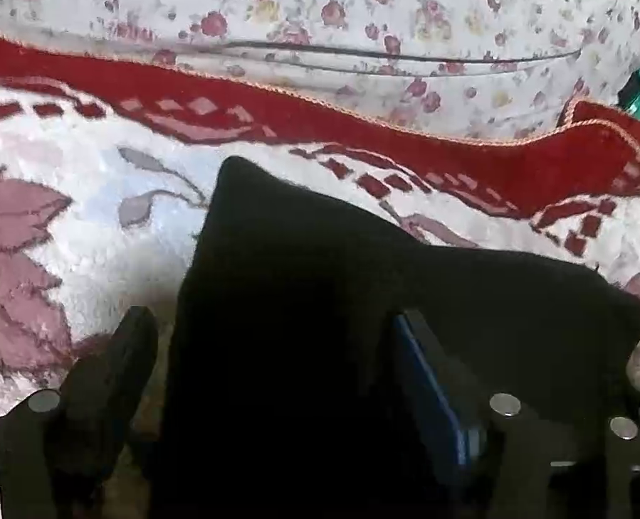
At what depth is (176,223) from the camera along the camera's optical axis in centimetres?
22.3

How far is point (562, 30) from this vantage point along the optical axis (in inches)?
18.21

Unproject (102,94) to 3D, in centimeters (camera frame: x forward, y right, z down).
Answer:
(28.2, -16.1, -12.2)

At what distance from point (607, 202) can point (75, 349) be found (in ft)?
1.664

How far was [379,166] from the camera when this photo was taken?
1.160 feet

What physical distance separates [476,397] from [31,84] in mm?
337

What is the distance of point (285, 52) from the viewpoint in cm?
38.2

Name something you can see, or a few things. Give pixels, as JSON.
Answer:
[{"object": "red border band", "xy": [278, 111]}]

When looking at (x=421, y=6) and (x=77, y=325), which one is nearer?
(x=77, y=325)

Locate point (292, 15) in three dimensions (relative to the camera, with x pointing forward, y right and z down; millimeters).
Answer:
(366, -22, -228)

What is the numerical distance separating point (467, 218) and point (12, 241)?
0.325 metres

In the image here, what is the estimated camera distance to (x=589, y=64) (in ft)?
1.602

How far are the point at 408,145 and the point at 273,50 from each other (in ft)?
0.532

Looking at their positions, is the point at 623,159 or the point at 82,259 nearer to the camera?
the point at 82,259

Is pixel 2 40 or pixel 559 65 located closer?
pixel 2 40

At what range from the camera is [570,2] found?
1.519 feet

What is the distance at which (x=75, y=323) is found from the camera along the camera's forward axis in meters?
0.162

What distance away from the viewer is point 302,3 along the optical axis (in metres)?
0.365
